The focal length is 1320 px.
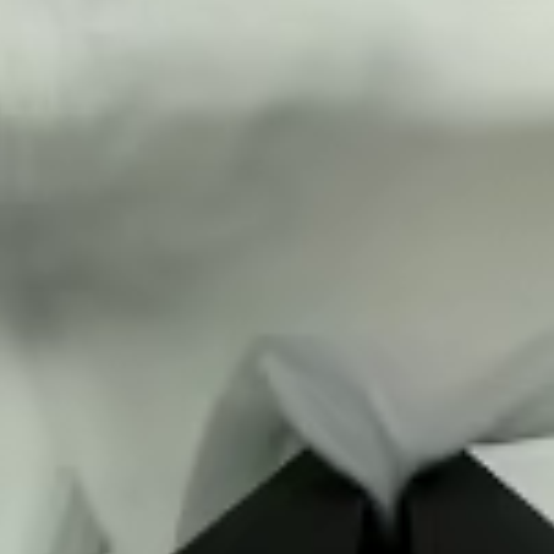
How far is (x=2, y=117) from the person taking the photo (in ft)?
0.788

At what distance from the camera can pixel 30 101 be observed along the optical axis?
240mm

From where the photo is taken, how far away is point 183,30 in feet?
0.804

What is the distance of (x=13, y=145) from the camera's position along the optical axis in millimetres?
243

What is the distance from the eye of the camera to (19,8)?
0.768ft

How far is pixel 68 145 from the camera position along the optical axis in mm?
245

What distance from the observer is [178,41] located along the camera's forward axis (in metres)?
0.245

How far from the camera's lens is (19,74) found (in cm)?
23.8

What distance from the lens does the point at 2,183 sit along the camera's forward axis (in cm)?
24.5
